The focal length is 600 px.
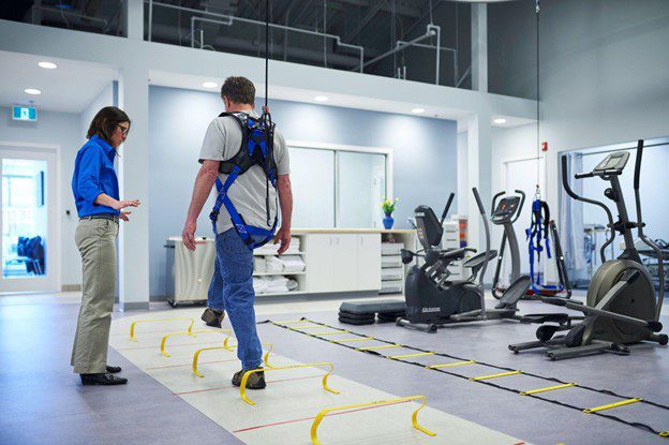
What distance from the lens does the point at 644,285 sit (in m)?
4.60

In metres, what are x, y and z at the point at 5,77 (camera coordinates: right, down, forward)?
(-4.07, -1.79, 7.47)

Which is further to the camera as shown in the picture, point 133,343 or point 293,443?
point 133,343

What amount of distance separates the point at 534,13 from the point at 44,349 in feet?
30.4

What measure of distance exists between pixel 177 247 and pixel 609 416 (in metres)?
5.51

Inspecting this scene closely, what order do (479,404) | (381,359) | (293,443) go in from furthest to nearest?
(381,359), (479,404), (293,443)

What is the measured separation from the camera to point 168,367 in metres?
3.74

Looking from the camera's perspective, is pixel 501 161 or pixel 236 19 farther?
pixel 501 161

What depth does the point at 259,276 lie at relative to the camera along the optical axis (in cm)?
787

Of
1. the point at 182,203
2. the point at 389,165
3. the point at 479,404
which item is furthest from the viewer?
the point at 389,165

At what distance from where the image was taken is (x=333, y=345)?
4578 mm

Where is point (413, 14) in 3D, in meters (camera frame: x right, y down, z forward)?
(1.30, -3.44, 9.98)

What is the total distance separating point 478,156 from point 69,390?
7.45 m

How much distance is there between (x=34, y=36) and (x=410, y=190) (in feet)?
19.0

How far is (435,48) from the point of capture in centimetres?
997

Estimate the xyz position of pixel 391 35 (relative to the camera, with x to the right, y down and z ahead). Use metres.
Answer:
(0.95, -3.09, 9.99)

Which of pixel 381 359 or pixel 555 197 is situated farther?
pixel 555 197

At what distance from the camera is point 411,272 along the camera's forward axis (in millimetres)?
5539

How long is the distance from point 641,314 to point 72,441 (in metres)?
4.03

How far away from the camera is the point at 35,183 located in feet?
31.4

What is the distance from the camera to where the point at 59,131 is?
31.7 ft

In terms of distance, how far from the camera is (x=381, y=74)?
9.70m

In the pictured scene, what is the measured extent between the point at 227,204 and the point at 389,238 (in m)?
6.28
